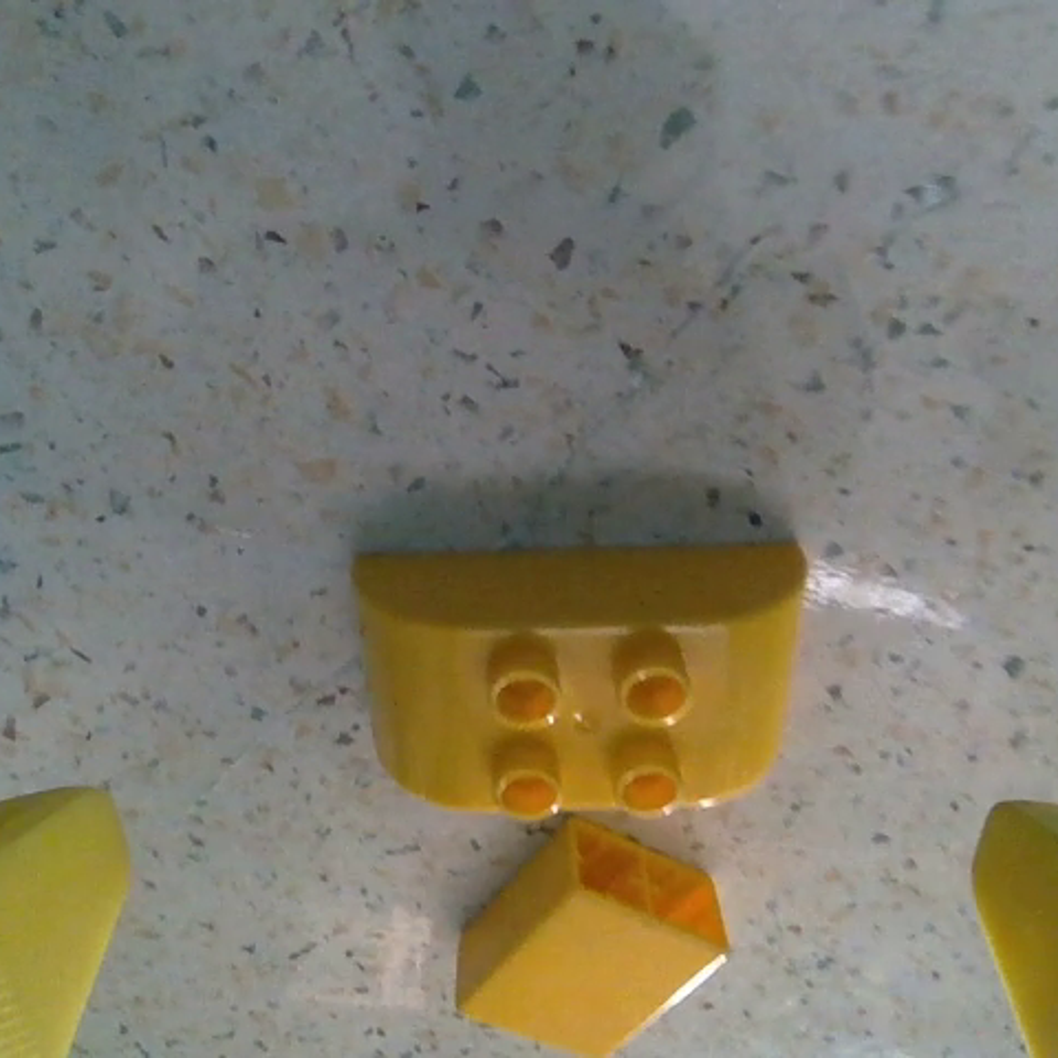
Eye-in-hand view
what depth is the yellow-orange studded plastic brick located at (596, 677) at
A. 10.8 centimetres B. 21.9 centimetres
A. 10.8 centimetres
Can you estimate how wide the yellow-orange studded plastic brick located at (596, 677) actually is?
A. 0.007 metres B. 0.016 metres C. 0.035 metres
C. 0.035 metres
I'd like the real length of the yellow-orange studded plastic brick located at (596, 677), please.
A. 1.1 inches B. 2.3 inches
B. 2.3 inches
